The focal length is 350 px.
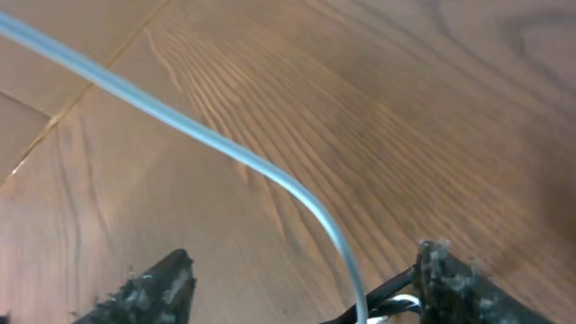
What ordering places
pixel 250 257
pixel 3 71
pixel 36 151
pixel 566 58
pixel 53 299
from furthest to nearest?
pixel 36 151 > pixel 3 71 > pixel 53 299 > pixel 250 257 > pixel 566 58

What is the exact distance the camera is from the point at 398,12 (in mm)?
340

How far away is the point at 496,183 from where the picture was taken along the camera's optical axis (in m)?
0.225

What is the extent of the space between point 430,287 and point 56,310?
0.494 m

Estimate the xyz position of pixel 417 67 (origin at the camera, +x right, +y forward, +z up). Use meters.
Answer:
(0.113, 0.299, 0.082)

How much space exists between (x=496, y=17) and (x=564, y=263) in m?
0.198

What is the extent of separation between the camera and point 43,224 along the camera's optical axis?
1.810 ft

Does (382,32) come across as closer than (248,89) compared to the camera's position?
Yes

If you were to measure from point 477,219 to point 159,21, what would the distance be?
2.136 feet

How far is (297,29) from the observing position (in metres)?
0.416

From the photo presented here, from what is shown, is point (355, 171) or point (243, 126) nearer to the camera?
point (355, 171)

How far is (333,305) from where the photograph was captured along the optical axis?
0.249 meters

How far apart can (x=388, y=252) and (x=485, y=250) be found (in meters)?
0.061

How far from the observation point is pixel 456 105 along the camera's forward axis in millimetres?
264

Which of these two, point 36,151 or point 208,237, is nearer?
point 208,237

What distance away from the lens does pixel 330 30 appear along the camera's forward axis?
383 millimetres

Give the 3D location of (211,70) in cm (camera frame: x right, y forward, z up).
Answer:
(-10.7, 48.2, 12.8)

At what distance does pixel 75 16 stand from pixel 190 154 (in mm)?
429

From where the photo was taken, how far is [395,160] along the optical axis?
27.2cm

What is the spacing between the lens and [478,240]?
217 millimetres

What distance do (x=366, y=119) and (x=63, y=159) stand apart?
22.11 inches

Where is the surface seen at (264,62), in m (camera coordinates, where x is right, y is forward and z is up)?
(-0.028, 0.423, 0.122)

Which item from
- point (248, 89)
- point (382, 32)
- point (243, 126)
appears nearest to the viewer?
point (382, 32)
